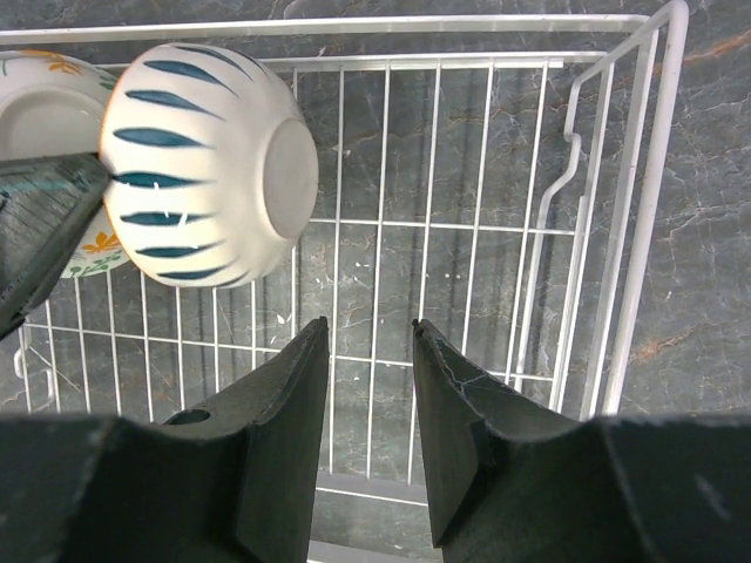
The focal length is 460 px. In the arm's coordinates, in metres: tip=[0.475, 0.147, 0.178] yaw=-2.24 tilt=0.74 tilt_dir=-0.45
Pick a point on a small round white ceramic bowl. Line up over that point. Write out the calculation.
Small round white ceramic bowl: pixel (207, 151)
Spot straight below the gripper: (418, 268)
Offset right in the picture ≈ -0.066 m
Offset up in the picture ≈ 0.061 m
Picture right, in the arm's axes = (cos(yaw), sin(yaw)) = (cos(-2.24), sin(-2.24)) = (-0.620, -0.784)
Picture up, in the arm's axes = (-sin(yaw), cos(yaw)) = (0.784, -0.620)
Move = offset right · picture right + offset up · picture up = -0.066 · (-0.620, -0.784) + 0.061 · (0.784, -0.620) = (0.089, 0.014) m
Goal = tip + move = (0.475, 0.147) + (0.089, 0.014) = (0.564, 0.161) m
Distance to move = √(0.089² + 0.014²) = 0.090 m
Lined up before the move (within 0.02 m)? 0.090 ≥ 0.02, so no
